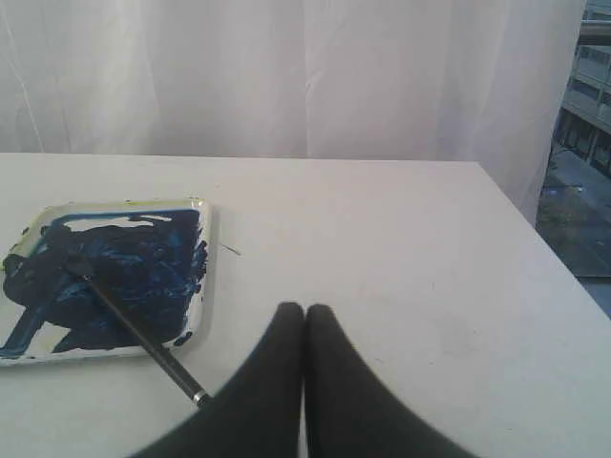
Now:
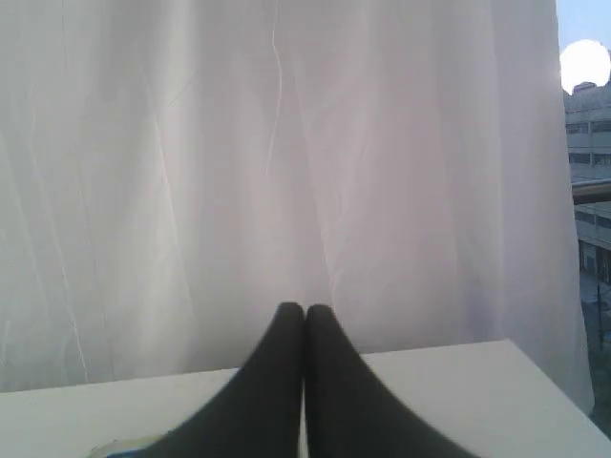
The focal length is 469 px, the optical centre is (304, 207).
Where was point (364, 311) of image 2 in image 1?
[336, 119]
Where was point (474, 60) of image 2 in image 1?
out of view
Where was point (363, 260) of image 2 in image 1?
[345, 63]
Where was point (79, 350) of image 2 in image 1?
[31, 119]
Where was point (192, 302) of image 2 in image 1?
[154, 85]
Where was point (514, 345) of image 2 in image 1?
[477, 168]
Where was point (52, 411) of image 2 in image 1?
[4, 175]
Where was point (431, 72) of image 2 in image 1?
out of view
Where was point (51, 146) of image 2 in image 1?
out of view
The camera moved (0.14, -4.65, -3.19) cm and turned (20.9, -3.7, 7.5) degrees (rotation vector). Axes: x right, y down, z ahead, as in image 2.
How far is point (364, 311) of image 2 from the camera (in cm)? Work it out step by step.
Same point in image 1: (336, 119)
Lens distortion: small
Without the rotation = (336, 119) rotated by (-20.9, 3.7, -7.5) degrees = (366, 286)
Shift in y = 286 − 311 = -25 px
Pixels from centre = 286 − 207 = 79 px
Depth = (focal length × move down − pixels from centre × move ahead) / shift = (469 × (-4.65) − 79 × (-3.19)) / (-25) = (-2180.85 − (-252.01)) / (-25) = -1928.84 / (-25) = 77.2 cm
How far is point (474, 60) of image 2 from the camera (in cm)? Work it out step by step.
Same point in image 1: out of view, so can't triangulate
Estimated depth ≈ 69.3 cm
